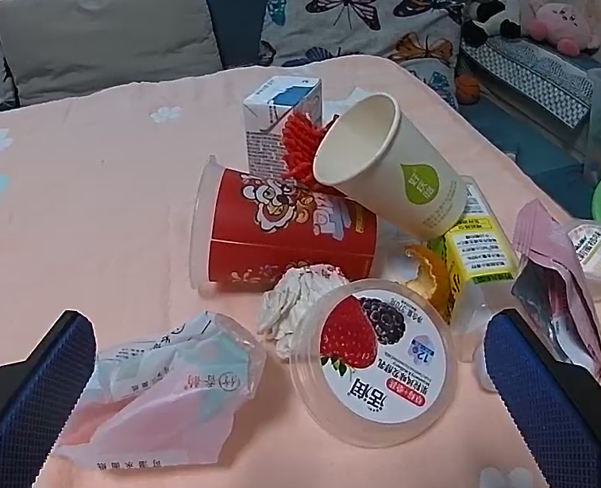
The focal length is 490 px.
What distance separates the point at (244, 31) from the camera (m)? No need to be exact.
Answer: Looks like 1.30 meters.
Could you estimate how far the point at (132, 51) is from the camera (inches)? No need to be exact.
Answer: It's roughly 45 inches from the lens.
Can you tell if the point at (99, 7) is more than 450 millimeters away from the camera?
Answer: Yep
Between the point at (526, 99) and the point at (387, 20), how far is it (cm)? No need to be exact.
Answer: Straight line: 45 centimeters.
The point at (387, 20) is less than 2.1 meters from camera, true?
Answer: Yep
